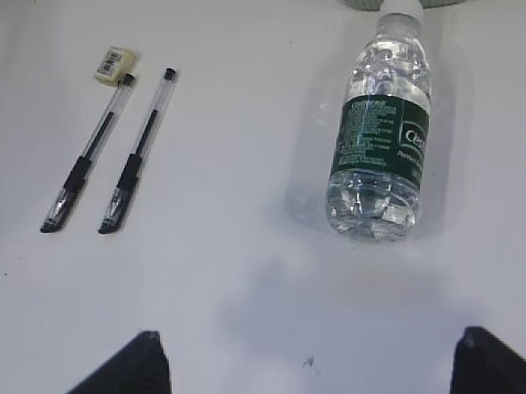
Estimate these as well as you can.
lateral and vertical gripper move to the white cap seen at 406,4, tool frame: Right by 7.7 centimetres, then up by 6.0 centimetres.
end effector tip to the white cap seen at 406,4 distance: 33.2 centimetres.
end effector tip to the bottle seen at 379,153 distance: 23.1 centimetres.
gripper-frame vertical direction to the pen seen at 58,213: Down.
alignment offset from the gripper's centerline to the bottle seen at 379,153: Right by 5.0 centimetres, then down by 2.1 centimetres.
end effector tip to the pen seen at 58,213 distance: 37.6 centimetres.
